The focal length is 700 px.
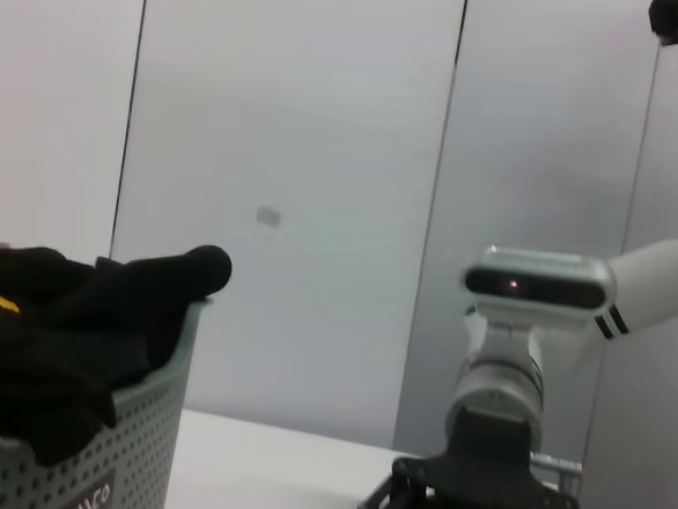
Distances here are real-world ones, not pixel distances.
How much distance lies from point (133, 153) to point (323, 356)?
341 millimetres

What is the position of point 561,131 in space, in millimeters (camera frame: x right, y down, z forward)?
(301, -167, 969)

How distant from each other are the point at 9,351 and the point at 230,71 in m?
0.662

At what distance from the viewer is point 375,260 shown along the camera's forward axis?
86.8cm

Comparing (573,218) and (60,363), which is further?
(573,218)

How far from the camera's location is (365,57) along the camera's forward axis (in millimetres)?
864

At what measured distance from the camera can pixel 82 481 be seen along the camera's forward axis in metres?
0.320

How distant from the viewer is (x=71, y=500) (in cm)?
31.4

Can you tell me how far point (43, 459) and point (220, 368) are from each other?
0.619 meters

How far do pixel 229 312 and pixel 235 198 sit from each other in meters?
0.142

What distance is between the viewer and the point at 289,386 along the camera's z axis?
2.857 feet

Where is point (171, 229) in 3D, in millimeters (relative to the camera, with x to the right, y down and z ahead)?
(-206, -31, 864)

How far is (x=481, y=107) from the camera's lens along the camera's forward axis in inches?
37.72

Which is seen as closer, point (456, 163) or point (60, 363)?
point (60, 363)

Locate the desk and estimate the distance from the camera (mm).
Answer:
(277, 474), 701 mm

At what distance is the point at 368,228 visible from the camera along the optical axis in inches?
34.16

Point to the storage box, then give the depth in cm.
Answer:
(68,486), 30.9 cm

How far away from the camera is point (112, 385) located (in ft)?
1.045
